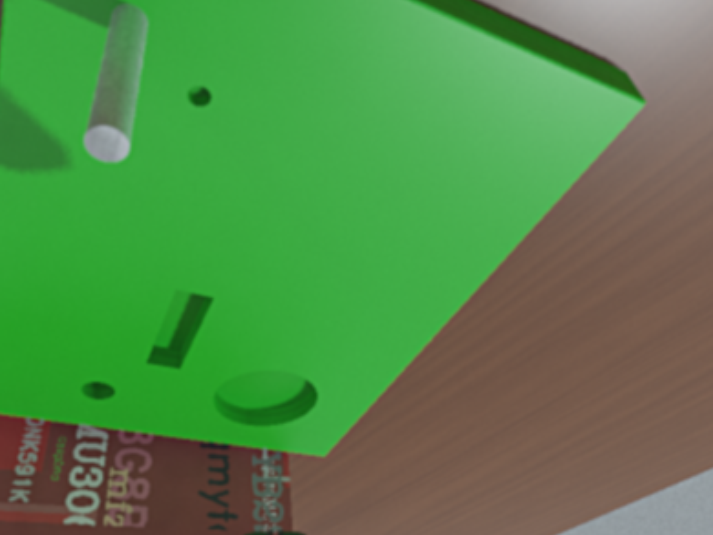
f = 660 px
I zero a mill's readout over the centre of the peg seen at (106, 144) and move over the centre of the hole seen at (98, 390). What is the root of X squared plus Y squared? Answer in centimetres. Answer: 13.4 centimeters
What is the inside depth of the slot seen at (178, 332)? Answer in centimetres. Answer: 0.8 centimeters
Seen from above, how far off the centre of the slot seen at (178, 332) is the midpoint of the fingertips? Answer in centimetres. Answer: 5.1 centimeters
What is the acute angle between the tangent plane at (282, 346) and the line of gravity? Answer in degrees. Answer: 90°
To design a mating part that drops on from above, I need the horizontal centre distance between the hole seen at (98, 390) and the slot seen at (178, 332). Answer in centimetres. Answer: 4.4 centimeters
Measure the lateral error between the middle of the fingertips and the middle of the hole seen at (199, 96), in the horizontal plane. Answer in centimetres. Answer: 4.1 centimeters
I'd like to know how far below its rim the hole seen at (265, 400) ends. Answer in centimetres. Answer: 0.7 centimeters
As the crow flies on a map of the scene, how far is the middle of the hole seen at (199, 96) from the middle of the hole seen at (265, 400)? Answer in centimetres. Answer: 12.5 centimeters
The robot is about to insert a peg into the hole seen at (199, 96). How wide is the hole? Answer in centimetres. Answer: 0.5 centimeters
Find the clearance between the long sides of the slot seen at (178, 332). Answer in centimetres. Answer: 1.1 centimeters
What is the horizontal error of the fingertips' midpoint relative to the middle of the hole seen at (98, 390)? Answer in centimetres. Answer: 9.4 centimeters
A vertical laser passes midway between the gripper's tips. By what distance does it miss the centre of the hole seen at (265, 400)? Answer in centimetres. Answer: 8.5 centimeters
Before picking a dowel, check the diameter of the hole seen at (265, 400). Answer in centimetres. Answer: 3.8 centimeters
